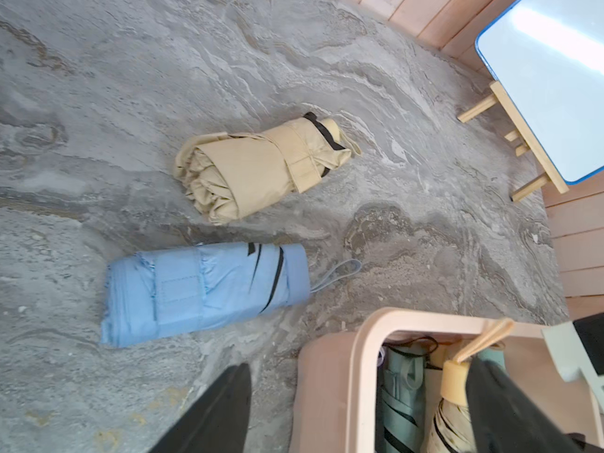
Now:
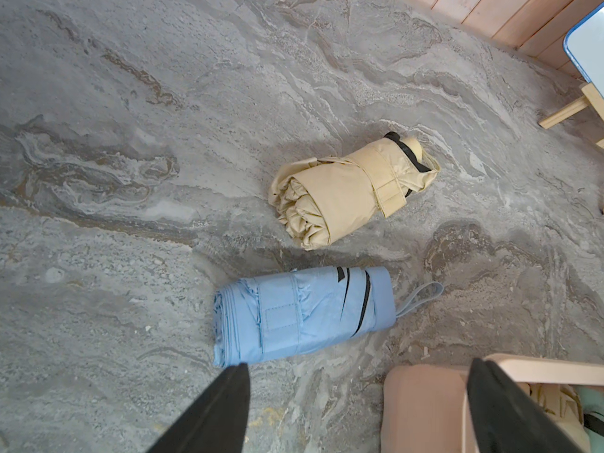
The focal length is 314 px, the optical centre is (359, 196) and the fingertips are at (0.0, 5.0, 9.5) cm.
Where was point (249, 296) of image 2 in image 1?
[143, 269]
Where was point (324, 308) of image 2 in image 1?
[231, 281]
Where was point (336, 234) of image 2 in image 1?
[246, 208]
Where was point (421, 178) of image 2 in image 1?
[336, 156]
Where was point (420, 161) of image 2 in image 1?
[337, 140]
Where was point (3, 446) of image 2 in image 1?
out of view
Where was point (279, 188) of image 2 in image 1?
[184, 160]
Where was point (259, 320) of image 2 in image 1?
[154, 292]
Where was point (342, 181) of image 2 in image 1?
[252, 154]
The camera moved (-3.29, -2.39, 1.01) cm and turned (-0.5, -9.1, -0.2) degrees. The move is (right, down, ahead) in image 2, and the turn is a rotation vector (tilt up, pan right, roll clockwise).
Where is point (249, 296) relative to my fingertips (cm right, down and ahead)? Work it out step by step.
Same point in image 1: (143, 269)
Lens distortion: small
Without the rotation = (143, 269) rotated by (0.5, 9.1, 0.2) degrees = (210, 259)
Parallax in x = 210 − 249 = -39 px
Pixels from centre = 210 − 359 = -149 px
Depth = (focal length × move right − pixels from centre × move ahead) ÷ parallax = (314 × (-3.29) − (-149) × 1.01) ÷ (-39) = (-1033.06 − (-150.49)) ÷ (-39) = -882.57 ÷ (-39) = 22.6 cm
Right of the camera ≈ -7.9 cm
Down from the camera ≈ 6.8 cm
Offset = (right, down, depth) − fingertips = (-7.9, 6.8, 22.6) − (0.0, 5.0, 9.5) = (-7.9, 1.8, 13.1) cm
Between the fingers? no
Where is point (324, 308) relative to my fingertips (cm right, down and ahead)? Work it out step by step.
Same point in image 1: (231, 281)
Lens distortion: small
Without the rotation = (231, 281) rotated by (0.5, 9.1, 0.2) degrees = (286, 274)
Parallax in x = 286 − 324 = -38 px
Pixels from centre = 286 − 359 = -73 px
Depth = (focal length × move right − pixels from centre × move ahead) ÷ parallax = (314 × (-3.29) − (-73) × 1.01) ÷ (-38) = (-1033.06 − (-73.73)) ÷ (-38) = -959.33 ÷ (-38) = 25.2 cm
Right of the camera ≈ -2.8 cm
Down from the camera ≈ 8.4 cm
Offset = (right, down, depth) − fingertips = (-2.8, 8.4, 25.2) − (0.0, 5.0, 9.5) = (-2.8, 3.4, 15.7) cm
Between the fingers? no
